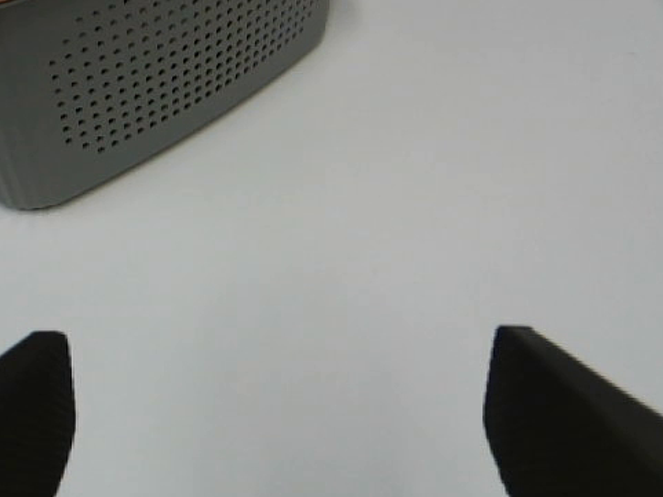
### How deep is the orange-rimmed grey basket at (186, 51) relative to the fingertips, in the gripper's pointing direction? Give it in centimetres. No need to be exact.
36 centimeters.

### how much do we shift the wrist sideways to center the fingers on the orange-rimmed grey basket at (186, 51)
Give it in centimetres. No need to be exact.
6 centimeters left.

